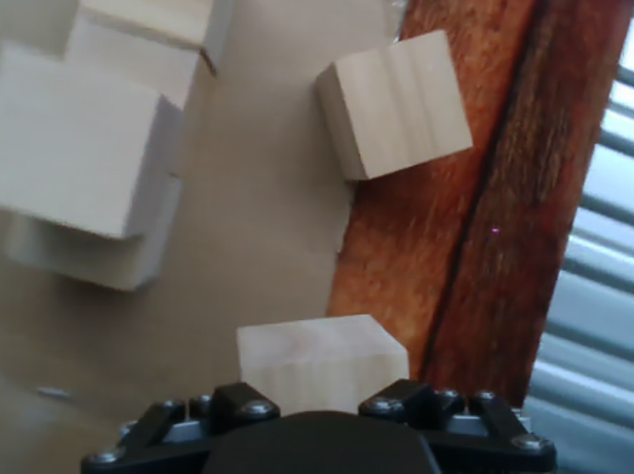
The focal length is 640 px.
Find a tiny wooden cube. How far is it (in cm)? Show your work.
Position in the image: (77, 131)
Edges: (53, 221), (97, 71)
Span in pixels = sqrt((97 - 53)^2 + (221 - 71)^2) = 156 px
Actual span ≈ 6.0 cm
Depth = focal length * actual span / span in pixels = 640 * 6.0 / 156 = 24.6 cm
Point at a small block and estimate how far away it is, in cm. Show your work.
Position in the image: (391, 98)
Edges: (378, 49), (410, 165)
Span in pixels = sqrt((410 - 378)^2 + (165 - 49)^2) = 120 px
Actual span ≈ 5.9 cm
Depth = focal length * actual span / span in pixels = 640 * 5.9 / 120 = 31.5 cm
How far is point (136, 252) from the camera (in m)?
0.310
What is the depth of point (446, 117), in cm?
32.0
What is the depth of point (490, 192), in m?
0.384
